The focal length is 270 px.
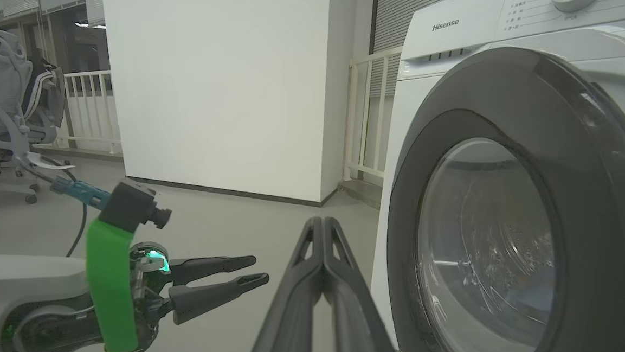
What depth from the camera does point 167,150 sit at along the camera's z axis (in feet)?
5.81

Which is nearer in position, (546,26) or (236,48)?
(546,26)

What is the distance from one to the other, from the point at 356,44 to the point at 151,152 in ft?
4.97

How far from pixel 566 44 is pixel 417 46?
22.0 centimetres

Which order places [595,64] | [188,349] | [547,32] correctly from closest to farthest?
1. [595,64]
2. [547,32]
3. [188,349]

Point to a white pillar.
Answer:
[217,84]

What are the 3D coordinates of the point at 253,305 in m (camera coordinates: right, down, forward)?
(-0.176, 0.382, 0.781)

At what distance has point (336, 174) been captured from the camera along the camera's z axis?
1714mm

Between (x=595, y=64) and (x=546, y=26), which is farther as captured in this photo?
(x=546, y=26)

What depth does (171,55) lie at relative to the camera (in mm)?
1603

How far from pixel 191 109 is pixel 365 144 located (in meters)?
1.10

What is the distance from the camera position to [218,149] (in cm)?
166.8

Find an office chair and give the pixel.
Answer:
(1, 95)

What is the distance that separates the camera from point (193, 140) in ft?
5.58

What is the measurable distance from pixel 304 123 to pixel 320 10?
573 millimetres

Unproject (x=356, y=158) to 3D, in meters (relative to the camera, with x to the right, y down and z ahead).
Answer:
(0.281, -0.116, 1.726)

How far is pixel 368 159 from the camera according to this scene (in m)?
1.65

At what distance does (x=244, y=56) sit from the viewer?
1.50m

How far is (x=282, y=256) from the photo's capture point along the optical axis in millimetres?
1075
